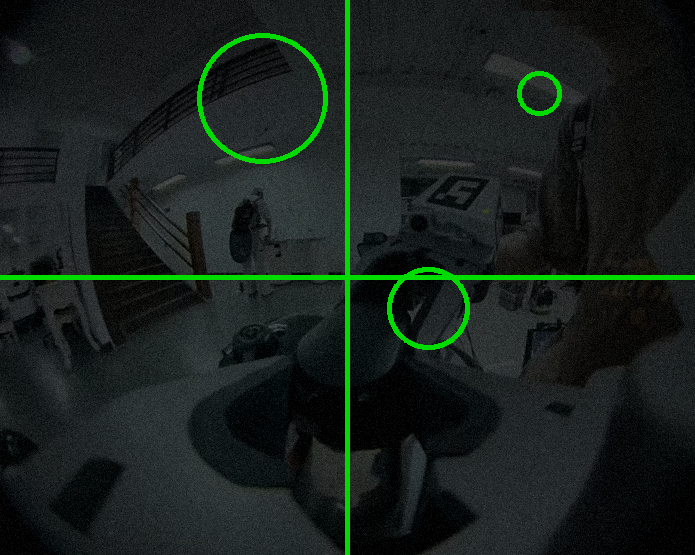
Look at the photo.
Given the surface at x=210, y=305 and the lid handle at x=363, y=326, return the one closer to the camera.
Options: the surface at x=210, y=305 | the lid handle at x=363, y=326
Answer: the lid handle at x=363, y=326
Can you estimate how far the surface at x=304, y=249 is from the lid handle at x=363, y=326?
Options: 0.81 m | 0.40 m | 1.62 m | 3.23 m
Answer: 3.23 m
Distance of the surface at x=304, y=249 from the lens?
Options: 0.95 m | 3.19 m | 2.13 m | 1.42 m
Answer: 3.19 m
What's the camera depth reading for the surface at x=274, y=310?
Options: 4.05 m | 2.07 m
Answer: 2.07 m
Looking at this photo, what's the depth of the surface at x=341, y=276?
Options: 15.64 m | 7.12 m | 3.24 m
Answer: 3.24 m
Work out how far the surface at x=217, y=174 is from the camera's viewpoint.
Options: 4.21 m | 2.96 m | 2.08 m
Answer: 2.96 m
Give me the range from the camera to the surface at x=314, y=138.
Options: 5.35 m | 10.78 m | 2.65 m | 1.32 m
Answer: 2.65 m
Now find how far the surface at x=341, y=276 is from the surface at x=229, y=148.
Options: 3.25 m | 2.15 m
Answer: 3.25 m
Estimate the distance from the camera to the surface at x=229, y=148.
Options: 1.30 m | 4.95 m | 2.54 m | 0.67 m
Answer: 2.54 m
